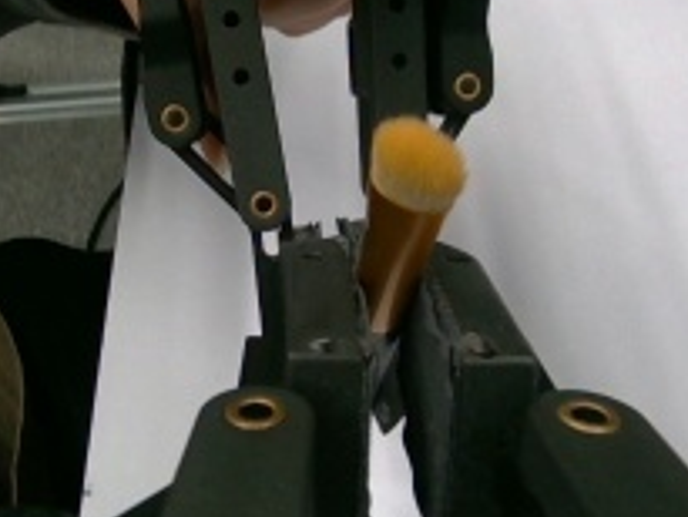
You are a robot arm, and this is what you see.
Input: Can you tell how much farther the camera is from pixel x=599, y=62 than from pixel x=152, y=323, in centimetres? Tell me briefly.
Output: Just about 7.2 cm.
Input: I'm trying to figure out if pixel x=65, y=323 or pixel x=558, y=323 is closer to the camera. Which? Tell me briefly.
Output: That would be pixel x=558, y=323.
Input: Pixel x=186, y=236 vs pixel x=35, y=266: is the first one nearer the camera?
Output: yes
